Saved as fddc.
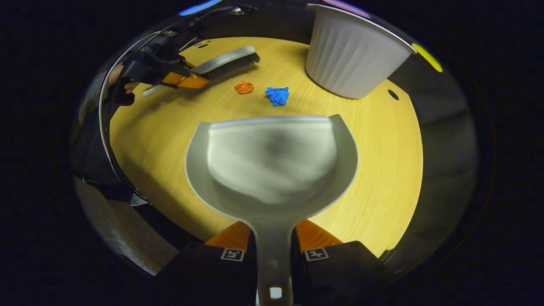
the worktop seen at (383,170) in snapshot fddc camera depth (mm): 205
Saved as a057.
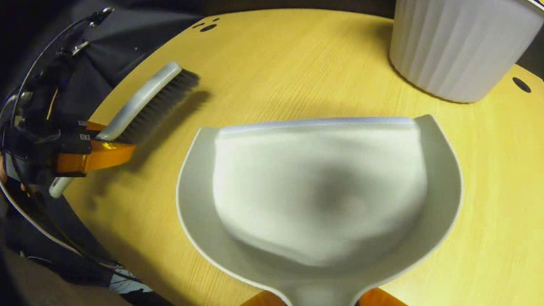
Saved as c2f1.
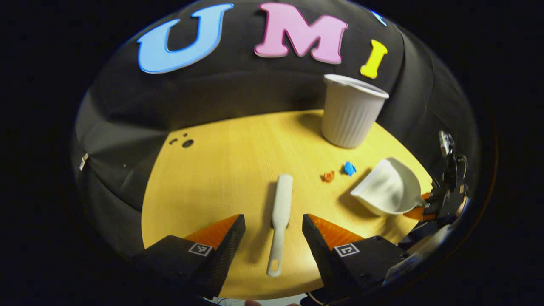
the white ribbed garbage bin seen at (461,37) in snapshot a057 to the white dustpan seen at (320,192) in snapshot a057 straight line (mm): 250
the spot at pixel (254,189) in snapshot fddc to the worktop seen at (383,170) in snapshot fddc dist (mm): 246
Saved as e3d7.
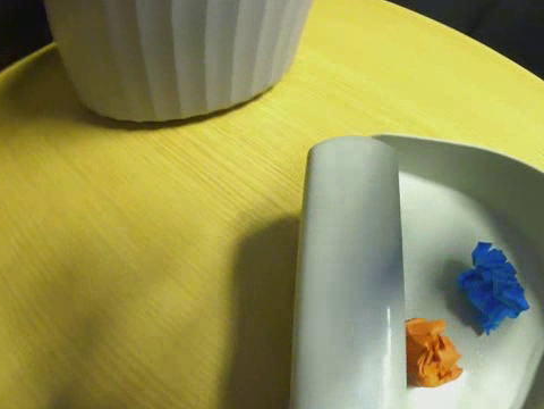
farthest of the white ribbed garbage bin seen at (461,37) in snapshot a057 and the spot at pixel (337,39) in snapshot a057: spot at pixel (337,39) in snapshot a057
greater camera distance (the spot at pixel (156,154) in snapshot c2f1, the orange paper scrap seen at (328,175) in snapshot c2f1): spot at pixel (156,154) in snapshot c2f1
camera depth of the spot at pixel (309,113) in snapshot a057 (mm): 296
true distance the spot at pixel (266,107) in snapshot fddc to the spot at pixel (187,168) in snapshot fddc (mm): 190
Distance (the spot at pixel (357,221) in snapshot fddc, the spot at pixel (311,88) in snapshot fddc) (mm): 323
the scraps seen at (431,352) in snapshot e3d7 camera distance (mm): 140
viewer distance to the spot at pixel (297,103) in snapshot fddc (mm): 251
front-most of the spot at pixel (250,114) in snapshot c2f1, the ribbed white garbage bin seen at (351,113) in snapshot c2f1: ribbed white garbage bin seen at (351,113) in snapshot c2f1
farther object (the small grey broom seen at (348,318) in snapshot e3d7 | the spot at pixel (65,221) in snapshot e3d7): spot at pixel (65,221) in snapshot e3d7
